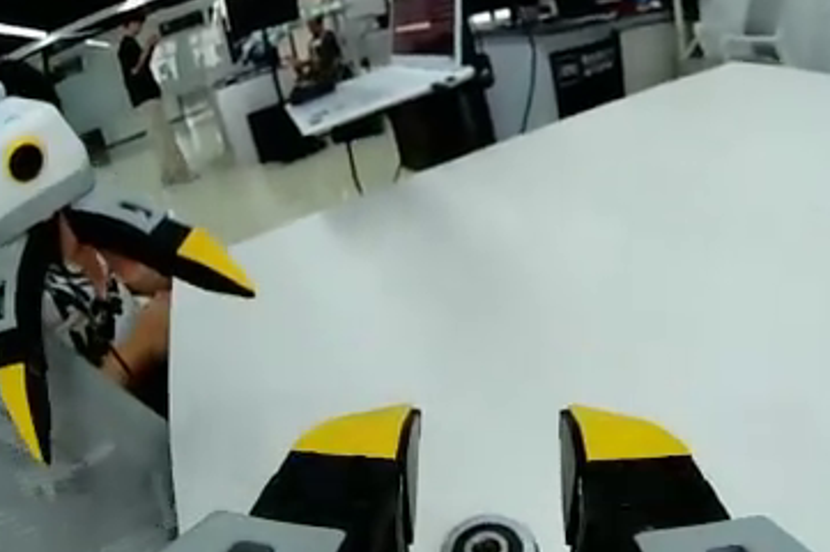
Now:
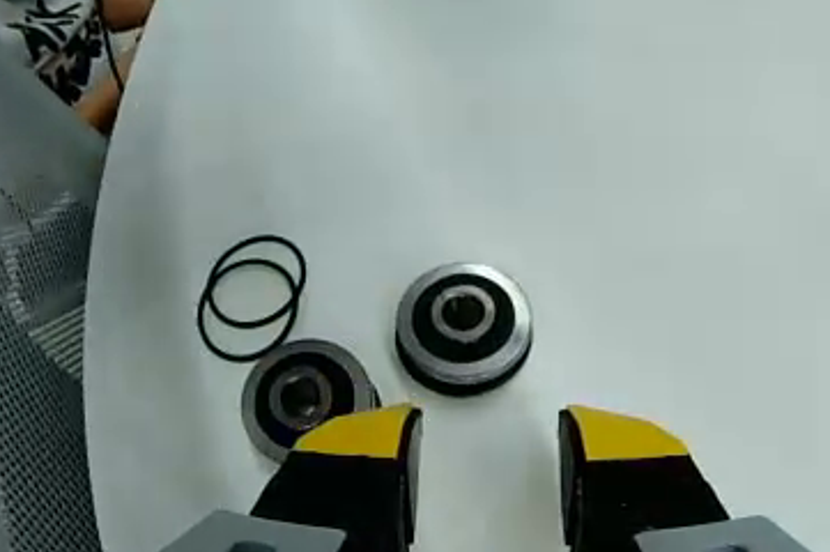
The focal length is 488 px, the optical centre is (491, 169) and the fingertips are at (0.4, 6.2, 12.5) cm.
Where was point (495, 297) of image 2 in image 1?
[508, 538]
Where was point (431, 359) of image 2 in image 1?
out of view
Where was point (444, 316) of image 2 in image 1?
out of view
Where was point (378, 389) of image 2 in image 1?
out of view
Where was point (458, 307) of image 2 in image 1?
[482, 547]
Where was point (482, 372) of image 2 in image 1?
out of view
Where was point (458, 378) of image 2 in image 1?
out of view
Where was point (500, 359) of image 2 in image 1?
out of view
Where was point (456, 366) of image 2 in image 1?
out of view
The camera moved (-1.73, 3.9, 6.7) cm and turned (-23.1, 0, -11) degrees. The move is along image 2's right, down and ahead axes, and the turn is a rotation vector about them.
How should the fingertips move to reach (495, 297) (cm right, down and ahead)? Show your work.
In image 1: (508, 538)
Lens distortion: too large to triangulate
Estimated depth ≈ 14.9 cm
Right of the camera = (x − centre x) × depth ÷ focal length = (495 − 491) × 14.9 ÷ 488 = 0.1 cm
Down from the camera = (y − centre y) × depth ÷ focal length = (297 − 169) × 14.9 ÷ 488 = 3.9 cm
From the fingertips = (right, down, depth) − fingertips = (0.1, 3.9, 14.9) − (0.4, 6.2, 12.5) = (-0.3, -2.3, 2.4) cm
Is that point where the fingertips would close? no
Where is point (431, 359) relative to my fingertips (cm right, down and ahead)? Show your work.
In image 1: out of view, so can't triangulate
Estimated depth ≈ 13.4 cm
Right of the camera ≈ -1.8 cm
Down from the camera ≈ 5.6 cm
From the fingertips = (right, down, depth) − fingertips = (-1.8, 5.6, 13.4) − (0.4, 6.2, 12.5) = (-2.2, -0.6, 0.9) cm
Is that point where the fingertips would close? maybe
